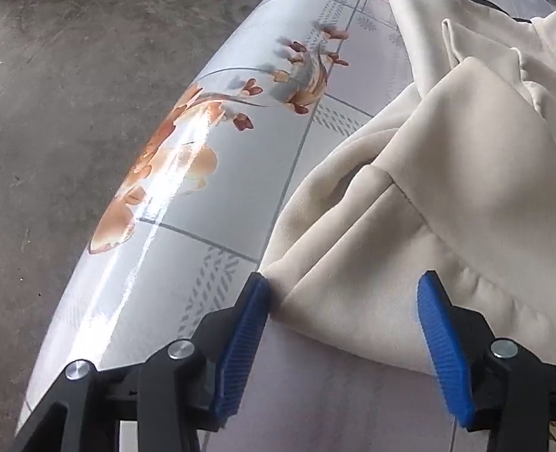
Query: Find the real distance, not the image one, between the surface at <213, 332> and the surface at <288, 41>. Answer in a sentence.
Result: The surface at <213, 332> and the surface at <288, 41> are 0.172 metres apart.
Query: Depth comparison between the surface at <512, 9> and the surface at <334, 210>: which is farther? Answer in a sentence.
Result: Looking at the surface at <512, 9> and the surface at <334, 210>, the one further back is the surface at <512, 9>.
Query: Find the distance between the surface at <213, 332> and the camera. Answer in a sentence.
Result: In this image, the depth of the surface at <213, 332> is roughly 0.090 metres.
